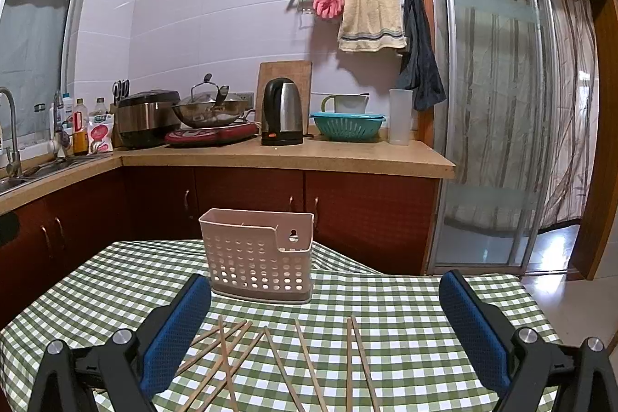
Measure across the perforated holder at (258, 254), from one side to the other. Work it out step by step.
Real size ≈ 15.5 cm
Edges: (253, 300), (258, 211)
Size in the image = √((258 - 253)² + (300 - 211)²) = 89 px
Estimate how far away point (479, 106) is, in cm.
135.7
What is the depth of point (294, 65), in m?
1.189
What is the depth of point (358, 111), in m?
1.064
